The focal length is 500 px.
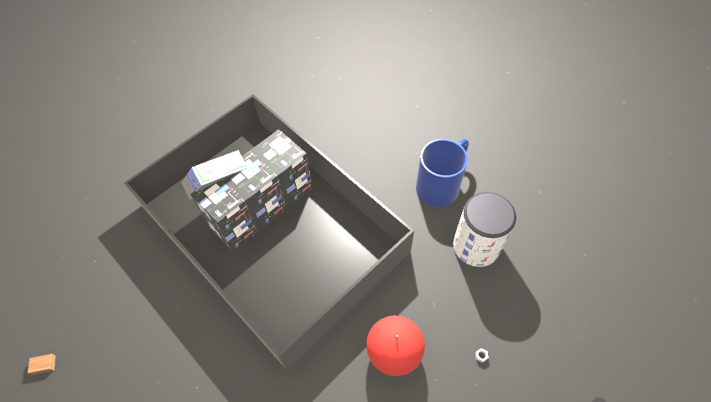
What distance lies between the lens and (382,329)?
673 millimetres

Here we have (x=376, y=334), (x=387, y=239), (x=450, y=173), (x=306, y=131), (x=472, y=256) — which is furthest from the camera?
(x=306, y=131)

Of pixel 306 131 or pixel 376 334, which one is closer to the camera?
pixel 376 334

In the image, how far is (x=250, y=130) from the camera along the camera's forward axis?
36.77 inches

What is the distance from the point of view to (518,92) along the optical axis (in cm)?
97.0

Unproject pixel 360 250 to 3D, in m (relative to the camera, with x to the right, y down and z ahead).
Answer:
(0.007, 0.080, 0.804)

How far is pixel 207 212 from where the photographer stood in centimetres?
72.8

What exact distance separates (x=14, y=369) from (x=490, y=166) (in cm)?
80.4

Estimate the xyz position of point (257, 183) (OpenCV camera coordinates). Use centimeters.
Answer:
(-14.5, -2.6, 75.1)

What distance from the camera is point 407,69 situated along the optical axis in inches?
39.64

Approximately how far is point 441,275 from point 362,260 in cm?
12.5

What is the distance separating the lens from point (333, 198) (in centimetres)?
85.5

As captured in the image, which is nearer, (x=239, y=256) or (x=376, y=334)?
(x=376, y=334)

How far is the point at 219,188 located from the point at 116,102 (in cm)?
39.0

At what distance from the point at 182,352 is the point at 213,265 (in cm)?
13.8

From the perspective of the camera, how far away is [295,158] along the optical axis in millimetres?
772

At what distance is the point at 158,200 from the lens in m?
0.861

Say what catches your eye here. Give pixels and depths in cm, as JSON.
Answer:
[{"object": "box", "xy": [212, 172], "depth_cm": 73.5}, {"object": "can", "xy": [484, 229], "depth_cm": 69.9}, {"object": "block", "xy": [41, 364], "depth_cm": 71.6}, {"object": "mug", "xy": [441, 163], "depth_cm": 85.7}]
